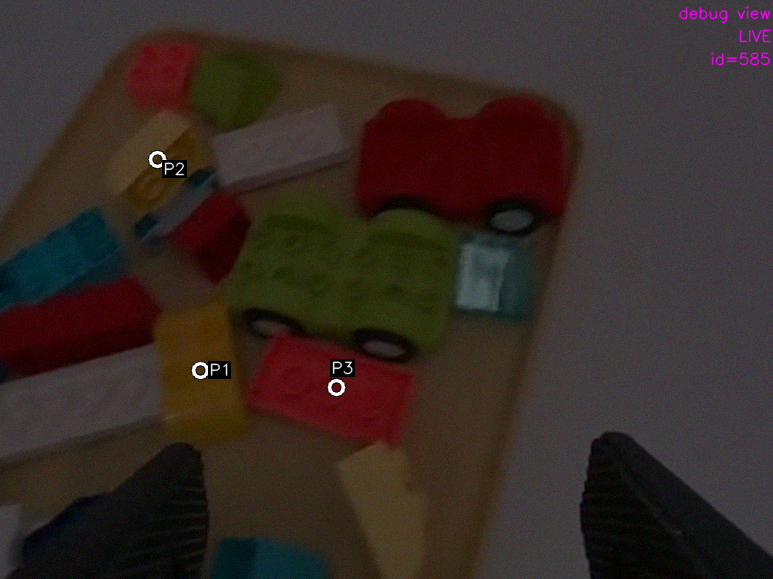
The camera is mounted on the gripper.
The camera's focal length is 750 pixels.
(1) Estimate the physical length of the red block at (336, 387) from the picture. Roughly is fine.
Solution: 6 cm.
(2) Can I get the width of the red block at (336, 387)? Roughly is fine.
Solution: 3 cm.
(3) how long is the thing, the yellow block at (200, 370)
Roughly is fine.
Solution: 6 cm.
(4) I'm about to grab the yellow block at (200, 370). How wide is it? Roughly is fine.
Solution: 3 cm.
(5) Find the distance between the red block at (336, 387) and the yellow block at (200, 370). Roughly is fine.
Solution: 6 cm.
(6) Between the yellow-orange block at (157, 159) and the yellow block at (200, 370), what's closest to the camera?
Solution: The yellow block.
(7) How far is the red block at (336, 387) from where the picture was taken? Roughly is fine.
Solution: 30 cm.
